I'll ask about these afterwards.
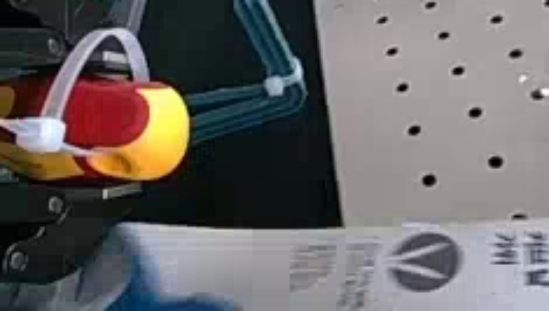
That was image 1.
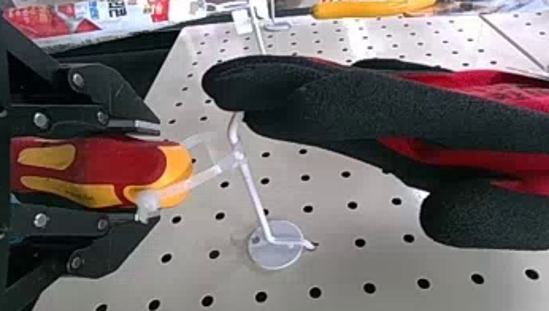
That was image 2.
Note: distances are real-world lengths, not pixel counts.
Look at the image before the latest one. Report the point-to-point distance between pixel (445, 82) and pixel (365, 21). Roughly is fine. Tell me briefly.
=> roughly 7 cm
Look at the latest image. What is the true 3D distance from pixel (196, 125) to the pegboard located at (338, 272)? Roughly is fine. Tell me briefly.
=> 19 cm or so.
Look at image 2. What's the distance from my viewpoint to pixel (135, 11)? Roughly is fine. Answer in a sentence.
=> It's 27 cm away.
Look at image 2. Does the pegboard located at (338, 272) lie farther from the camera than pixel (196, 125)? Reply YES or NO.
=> NO
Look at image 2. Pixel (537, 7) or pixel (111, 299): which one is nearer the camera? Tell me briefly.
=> pixel (111, 299)
